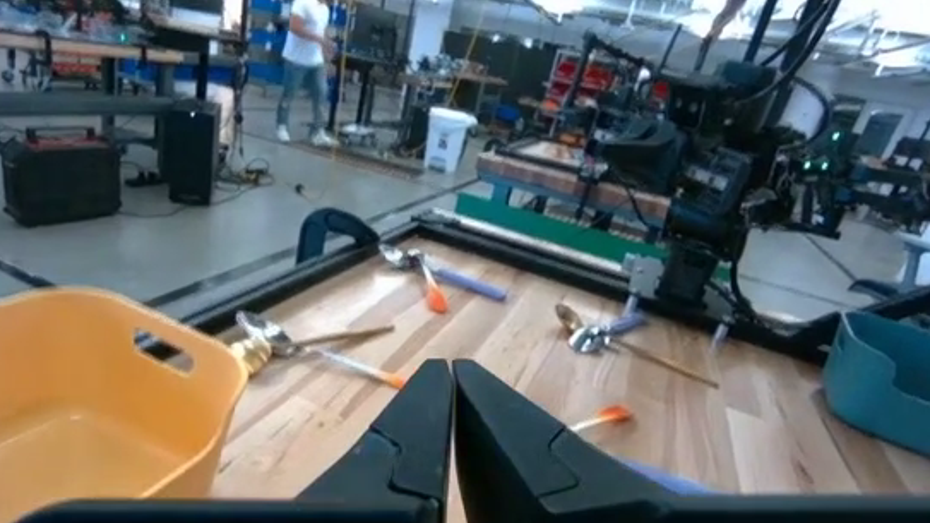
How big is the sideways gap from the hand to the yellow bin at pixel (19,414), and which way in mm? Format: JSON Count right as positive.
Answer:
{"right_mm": -227}
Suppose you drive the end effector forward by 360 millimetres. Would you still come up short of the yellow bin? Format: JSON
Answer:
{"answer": false}
